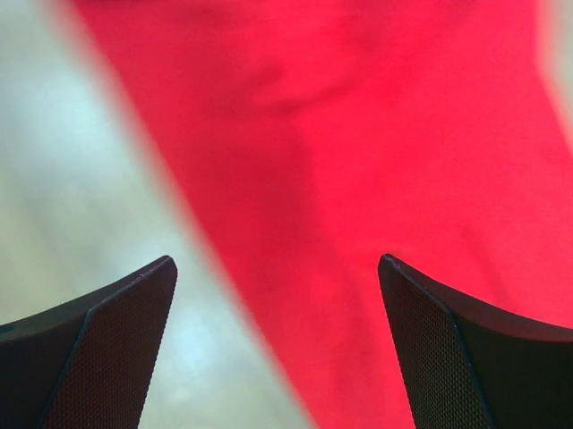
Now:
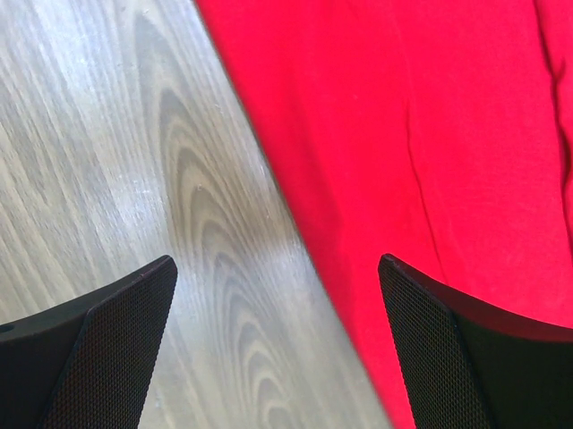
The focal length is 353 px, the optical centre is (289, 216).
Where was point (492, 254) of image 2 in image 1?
out of view
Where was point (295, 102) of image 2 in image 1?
hidden
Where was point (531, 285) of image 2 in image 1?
out of view
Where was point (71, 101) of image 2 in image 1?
out of view
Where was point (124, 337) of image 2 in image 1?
on the gripper
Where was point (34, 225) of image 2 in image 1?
out of view
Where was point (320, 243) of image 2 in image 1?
out of view
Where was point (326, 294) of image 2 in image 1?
out of view
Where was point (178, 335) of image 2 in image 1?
out of view
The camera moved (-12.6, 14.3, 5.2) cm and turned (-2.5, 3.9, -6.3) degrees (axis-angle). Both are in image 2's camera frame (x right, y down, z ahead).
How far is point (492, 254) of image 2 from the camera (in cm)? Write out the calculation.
Match in image 1: out of view, so can't triangulate
Estimated depth ≈ 22.9 cm
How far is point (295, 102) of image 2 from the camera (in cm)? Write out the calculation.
Match in image 1: hidden, so can't triangulate
Estimated depth ≈ 18.5 cm
